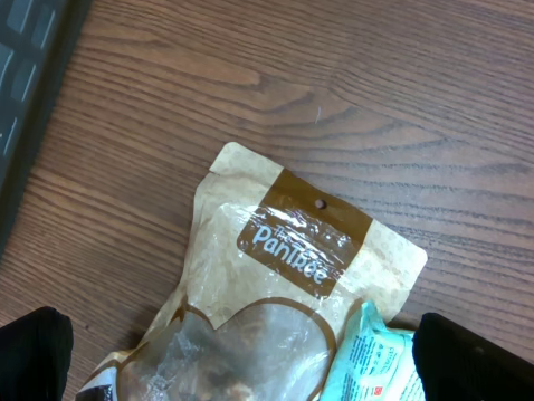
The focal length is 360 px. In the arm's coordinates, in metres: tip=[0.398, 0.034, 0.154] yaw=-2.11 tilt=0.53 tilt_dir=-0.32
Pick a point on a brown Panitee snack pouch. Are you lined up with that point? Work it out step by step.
Brown Panitee snack pouch: at (294, 257)
Spot straight below the gripper: (263, 266)
Gap right in the image: about 0.020 m
Gap up in the image: about 0.006 m
Image right, in the arm's axes = (cos(yaw), sin(yaw)) = (cos(-2.11), sin(-2.11)) = (-0.513, -0.858)
Image up, in the arm's axes = (-sin(yaw), cos(yaw)) = (0.858, -0.513)
Move = gap right * image right + gap up * image up = 0.020 * (-0.513, -0.858) + 0.006 * (0.858, -0.513) = (-0.005, -0.020) m
Target = tip + move = (0.398, 0.034) + (-0.005, -0.020) = (0.393, 0.014) m
Distance to move = sqrt((-0.005)^2 + (-0.020)^2) = 0.021 m
Lined up (within 0.02 m)? 0.021 >= 0.02, so no
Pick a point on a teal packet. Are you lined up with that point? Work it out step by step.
Teal packet: at (373, 374)
Spot straight below the gripper: (263, 266)
Gap right in the image: about 0.065 m
Gap up in the image: about -0.060 m
Image right, in the arm's axes = (cos(yaw), sin(yaw)) = (cos(-2.11), sin(-2.11)) = (-0.513, -0.858)
Image up, in the arm's axes = (-sin(yaw), cos(yaw)) = (0.858, -0.513)
Move = gap right * image right + gap up * image up = 0.065 * (-0.513, -0.858) + (-0.060) * (0.858, -0.513) = (-0.085, -0.025) m
Target = tip + move = (0.398, 0.034) + (-0.085, -0.025) = (0.313, 0.009) m
Distance to move = sqrt((-0.085)^2 + (-0.025)^2) = 0.089 m
Lined up (within 0.02 m)? 0.089 >= 0.02, so no
